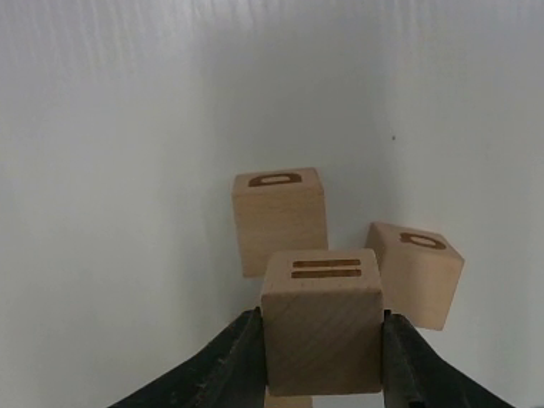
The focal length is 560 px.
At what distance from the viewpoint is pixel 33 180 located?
212mm

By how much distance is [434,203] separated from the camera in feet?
0.71

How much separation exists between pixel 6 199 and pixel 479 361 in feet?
0.66

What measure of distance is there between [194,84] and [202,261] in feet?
0.21

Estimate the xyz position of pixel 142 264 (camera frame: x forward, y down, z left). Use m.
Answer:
(0.221, 0.024, 0.049)

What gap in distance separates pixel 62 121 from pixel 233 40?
0.07 metres

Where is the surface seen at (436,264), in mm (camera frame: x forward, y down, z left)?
(191, 21, -58)

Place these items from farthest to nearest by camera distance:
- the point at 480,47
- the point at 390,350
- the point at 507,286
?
the point at 507,286, the point at 480,47, the point at 390,350

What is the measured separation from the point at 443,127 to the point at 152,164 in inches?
4.25

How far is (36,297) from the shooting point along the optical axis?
0.22 metres

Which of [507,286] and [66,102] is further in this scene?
[507,286]

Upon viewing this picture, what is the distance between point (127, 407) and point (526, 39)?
0.18 meters

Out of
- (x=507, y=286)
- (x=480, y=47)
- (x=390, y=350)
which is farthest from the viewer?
(x=507, y=286)

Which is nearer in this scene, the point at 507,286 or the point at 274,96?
the point at 274,96

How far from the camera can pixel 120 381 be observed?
0.768 feet

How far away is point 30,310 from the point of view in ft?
0.74

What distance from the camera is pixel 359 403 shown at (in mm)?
239

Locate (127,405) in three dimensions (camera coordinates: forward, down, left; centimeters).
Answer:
(8.9, 3.2, 2.3)

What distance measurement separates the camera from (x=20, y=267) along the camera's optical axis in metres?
0.22

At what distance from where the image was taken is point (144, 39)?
0.655 feet

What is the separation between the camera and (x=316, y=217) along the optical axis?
186 millimetres

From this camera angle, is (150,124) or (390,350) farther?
(150,124)
